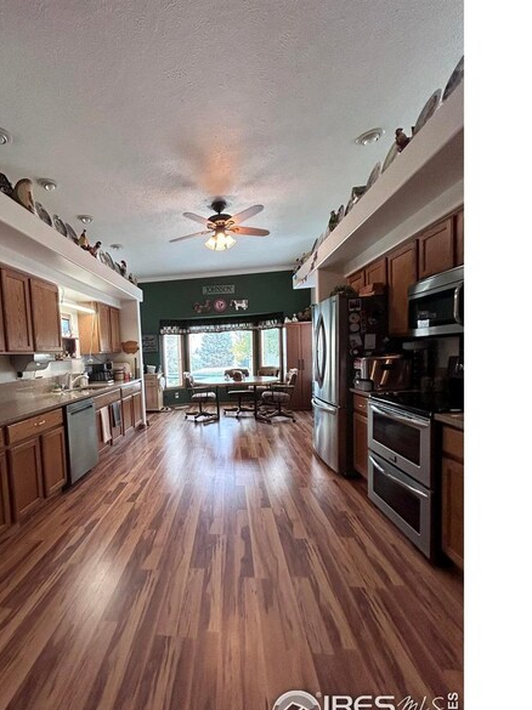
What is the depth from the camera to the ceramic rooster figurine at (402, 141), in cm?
194.8
